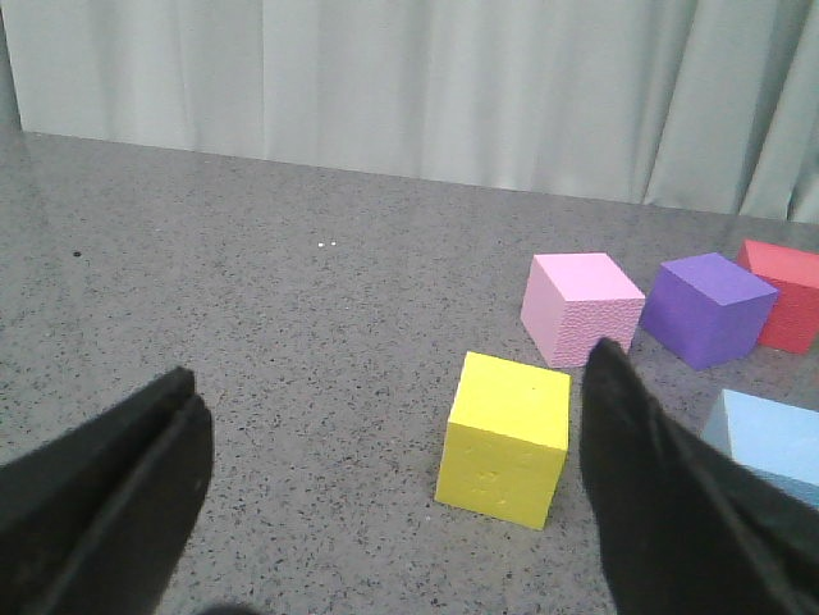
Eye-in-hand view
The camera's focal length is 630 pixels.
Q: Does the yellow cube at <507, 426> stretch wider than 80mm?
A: No.
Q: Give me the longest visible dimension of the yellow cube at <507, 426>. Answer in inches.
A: I make the yellow cube at <507, 426> about 3.2in.
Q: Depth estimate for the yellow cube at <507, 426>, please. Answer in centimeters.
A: The yellow cube at <507, 426> sits about 31.7cm away.
